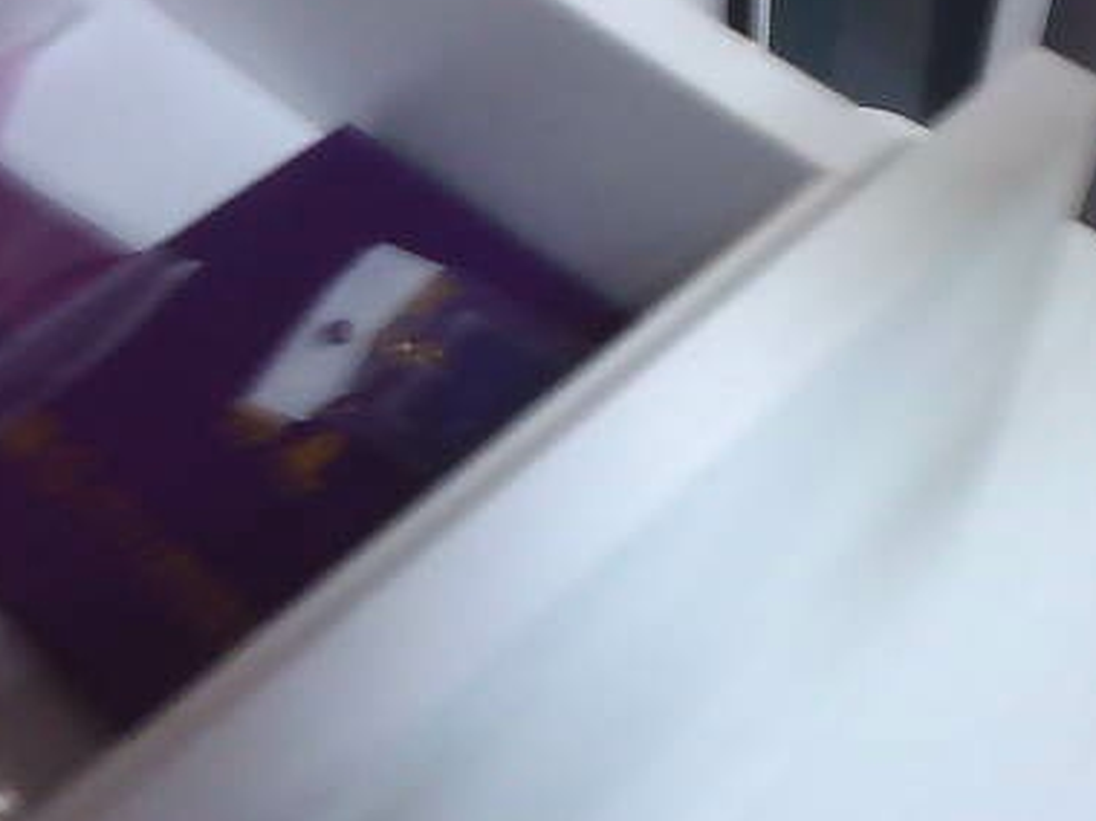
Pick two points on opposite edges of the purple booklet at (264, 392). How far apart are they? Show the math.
Actual span ≈ 14.3 cm
Edges: (4, 611), (476, 215)
Span in the image = √((476 − 4)² + (611 − 215)²) = 616 px
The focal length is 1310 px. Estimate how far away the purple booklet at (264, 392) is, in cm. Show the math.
Depth = focal length × actual span ÷ span in the image = 1310 × 14.3 ÷ 616 = 30.4 cm
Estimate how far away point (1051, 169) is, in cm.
23.0
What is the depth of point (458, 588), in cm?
17.0
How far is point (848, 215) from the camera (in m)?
0.210
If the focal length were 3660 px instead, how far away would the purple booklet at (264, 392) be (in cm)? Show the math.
Depth = focal length × actual span ÷ span in the image = 3660 × 14.3 ÷ 616 = 85.0 cm
